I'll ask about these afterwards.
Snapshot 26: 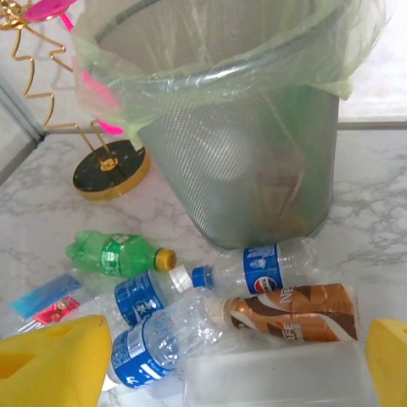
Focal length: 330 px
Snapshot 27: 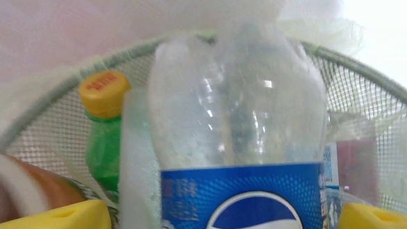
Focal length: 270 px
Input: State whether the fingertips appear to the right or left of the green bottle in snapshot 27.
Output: right
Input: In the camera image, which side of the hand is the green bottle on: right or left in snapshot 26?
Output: left
